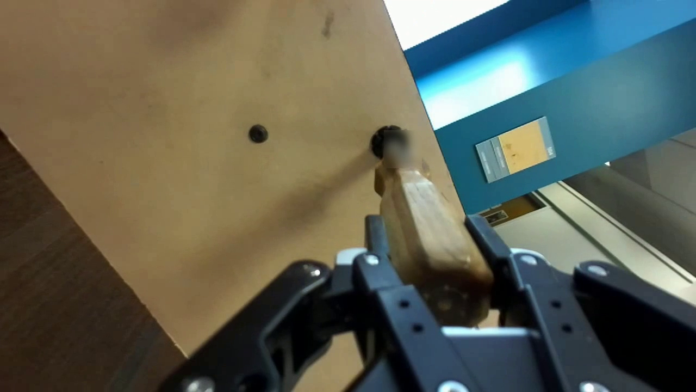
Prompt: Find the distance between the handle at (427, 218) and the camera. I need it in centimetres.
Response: 15.8 cm

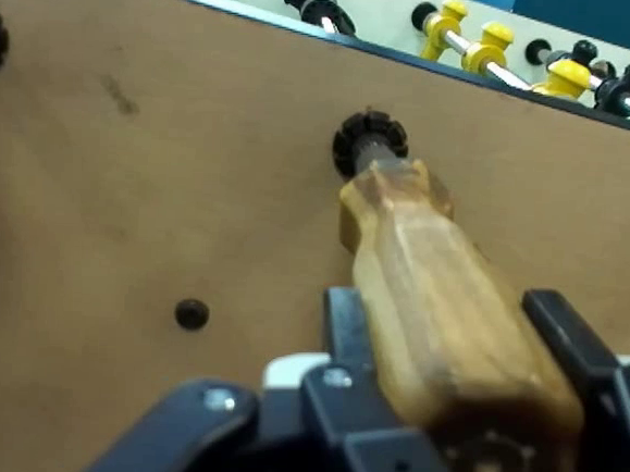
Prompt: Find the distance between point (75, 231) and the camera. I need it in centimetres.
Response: 31.3 cm

